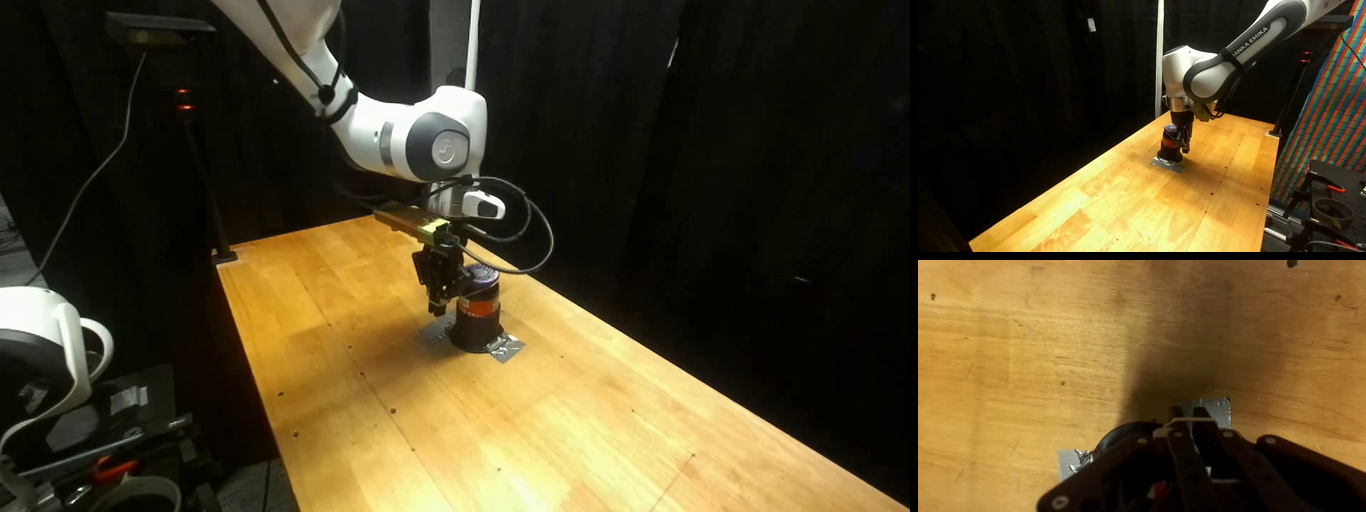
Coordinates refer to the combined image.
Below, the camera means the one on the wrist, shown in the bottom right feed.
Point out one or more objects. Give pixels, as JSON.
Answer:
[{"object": "band", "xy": [1194, 419]}]

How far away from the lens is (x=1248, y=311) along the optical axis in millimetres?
222

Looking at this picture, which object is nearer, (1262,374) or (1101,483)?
(1101,483)

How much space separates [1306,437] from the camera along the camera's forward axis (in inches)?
9.27

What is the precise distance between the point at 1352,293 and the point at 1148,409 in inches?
7.78

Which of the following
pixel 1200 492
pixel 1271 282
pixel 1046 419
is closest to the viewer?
pixel 1200 492

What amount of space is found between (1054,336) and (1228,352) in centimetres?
15.8

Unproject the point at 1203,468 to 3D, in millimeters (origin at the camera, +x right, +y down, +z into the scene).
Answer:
(22, 30, 93)

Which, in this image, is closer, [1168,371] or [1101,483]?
[1101,483]

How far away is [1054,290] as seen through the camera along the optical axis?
0.751ft

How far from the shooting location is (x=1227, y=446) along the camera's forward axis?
0.383ft

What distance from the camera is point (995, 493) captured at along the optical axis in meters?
0.263

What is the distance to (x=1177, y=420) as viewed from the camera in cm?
14.5

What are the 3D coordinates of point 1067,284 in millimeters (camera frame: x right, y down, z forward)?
(-67, -91, 227)

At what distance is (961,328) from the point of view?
23.9cm

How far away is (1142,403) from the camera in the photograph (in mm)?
240

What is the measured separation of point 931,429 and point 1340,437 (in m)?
0.391

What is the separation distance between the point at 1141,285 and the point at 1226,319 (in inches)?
3.17
